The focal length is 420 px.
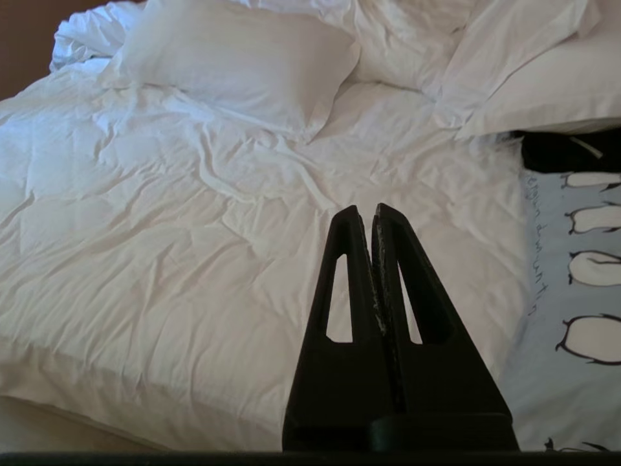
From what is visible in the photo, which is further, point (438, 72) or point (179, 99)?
point (179, 99)

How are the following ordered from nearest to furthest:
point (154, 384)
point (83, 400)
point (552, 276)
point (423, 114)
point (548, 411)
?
point (548, 411) → point (552, 276) → point (154, 384) → point (83, 400) → point (423, 114)

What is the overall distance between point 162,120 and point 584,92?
1.045 meters

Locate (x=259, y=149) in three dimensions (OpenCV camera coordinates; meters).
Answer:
(-0.128, -0.208, 1.054)

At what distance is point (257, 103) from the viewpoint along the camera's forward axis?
3.718 feet

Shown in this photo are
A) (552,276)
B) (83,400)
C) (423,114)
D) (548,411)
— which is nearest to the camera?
(548,411)

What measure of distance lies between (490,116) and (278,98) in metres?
0.539

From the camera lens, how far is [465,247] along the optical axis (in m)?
0.756

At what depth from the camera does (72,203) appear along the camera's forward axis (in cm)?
95.7

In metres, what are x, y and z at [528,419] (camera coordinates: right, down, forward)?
(0.257, 0.220, 0.468)

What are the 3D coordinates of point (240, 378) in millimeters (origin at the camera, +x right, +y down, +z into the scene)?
(-102, 216, 622)

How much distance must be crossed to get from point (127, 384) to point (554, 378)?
2.014 feet

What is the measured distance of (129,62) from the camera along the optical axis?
1.347 meters

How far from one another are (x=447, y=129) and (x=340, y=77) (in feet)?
1.159

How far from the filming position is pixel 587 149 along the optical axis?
0.846m

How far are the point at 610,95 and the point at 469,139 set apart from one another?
1.014 ft

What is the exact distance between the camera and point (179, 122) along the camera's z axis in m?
1.179

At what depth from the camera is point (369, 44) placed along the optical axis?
121.1 centimetres

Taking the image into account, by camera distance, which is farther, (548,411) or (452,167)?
(452,167)

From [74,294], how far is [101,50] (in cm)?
112.1

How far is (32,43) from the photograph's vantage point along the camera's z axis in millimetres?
2223

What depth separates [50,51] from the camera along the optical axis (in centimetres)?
228.3

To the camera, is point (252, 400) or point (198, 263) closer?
point (252, 400)
